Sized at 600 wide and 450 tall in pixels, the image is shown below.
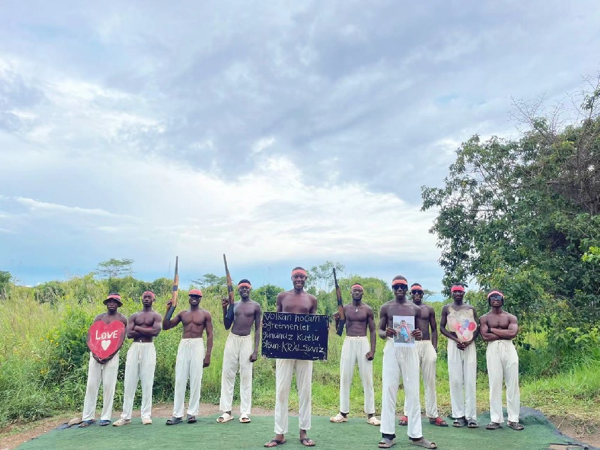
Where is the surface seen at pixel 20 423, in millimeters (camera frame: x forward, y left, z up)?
(8336, 5044, -3585)

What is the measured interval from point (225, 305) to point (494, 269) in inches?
294

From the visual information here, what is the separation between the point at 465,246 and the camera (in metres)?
14.4

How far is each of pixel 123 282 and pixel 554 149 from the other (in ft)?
64.9

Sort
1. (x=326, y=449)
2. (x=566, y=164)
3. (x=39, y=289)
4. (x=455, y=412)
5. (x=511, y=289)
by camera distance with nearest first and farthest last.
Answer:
1. (x=326, y=449)
2. (x=455, y=412)
3. (x=511, y=289)
4. (x=566, y=164)
5. (x=39, y=289)

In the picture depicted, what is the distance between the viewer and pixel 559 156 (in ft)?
42.3

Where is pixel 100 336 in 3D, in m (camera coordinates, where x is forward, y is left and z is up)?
(7.37, 3.18, -1.77)

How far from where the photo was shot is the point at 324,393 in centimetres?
1051

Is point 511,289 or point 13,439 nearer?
point 13,439

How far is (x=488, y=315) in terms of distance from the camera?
732 cm

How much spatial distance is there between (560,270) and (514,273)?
7.98 feet

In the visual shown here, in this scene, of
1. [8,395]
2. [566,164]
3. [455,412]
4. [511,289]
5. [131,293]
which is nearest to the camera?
[455,412]

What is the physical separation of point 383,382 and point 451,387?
190cm

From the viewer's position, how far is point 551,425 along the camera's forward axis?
7.09 metres

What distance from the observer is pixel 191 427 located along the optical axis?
23.3ft

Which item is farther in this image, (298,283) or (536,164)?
(536,164)

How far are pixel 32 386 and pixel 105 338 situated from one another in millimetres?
2999

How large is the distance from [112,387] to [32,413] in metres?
2.45

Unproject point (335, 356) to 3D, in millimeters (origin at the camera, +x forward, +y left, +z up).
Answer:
(14867, -1128, -4214)

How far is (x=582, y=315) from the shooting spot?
11812 mm

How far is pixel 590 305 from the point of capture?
12.0 m

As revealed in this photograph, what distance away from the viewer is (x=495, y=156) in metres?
14.4

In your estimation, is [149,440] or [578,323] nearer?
[149,440]
